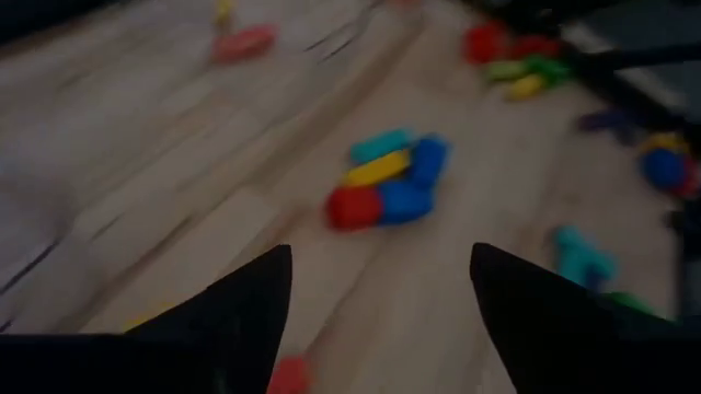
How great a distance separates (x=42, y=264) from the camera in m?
0.26

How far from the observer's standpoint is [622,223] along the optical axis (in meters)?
0.47

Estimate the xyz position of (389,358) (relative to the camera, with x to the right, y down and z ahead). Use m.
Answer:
(0.031, 0.134, 0.300)

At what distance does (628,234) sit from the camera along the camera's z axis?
1.530ft

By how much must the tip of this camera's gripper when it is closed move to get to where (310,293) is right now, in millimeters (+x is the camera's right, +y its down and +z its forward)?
(-47, 61, 195)

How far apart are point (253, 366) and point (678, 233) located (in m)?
0.64

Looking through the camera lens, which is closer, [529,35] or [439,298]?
[439,298]

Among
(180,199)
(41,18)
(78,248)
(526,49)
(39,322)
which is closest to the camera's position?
(39,322)

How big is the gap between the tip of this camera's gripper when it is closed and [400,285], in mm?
235

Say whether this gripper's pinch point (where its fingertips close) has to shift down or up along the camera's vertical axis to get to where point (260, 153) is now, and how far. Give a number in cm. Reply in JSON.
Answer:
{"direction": "up", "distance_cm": 6.5}

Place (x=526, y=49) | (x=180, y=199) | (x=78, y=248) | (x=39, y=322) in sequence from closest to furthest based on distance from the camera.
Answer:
(x=39, y=322) → (x=78, y=248) → (x=180, y=199) → (x=526, y=49)

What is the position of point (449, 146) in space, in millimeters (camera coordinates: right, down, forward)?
(120, -67, 441)

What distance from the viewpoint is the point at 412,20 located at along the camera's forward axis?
0.55 meters

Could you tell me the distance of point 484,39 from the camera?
0.53m

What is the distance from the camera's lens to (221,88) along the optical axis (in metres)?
0.38

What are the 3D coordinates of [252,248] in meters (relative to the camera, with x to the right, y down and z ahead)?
(-0.087, 0.042, 0.307)

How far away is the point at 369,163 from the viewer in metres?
0.37

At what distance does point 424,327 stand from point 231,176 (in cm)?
22.6

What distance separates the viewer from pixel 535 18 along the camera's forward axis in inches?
22.99

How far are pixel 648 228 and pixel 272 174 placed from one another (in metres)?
0.51

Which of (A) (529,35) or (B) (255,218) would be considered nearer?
(B) (255,218)

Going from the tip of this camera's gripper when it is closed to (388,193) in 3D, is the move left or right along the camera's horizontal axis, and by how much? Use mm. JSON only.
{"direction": "right", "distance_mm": 23}

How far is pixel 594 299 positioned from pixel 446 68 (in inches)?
19.64

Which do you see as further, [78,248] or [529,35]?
[529,35]

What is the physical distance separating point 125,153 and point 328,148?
189mm

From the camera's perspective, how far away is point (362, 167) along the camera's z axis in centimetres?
36.5

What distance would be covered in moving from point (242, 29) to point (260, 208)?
0.790 ft
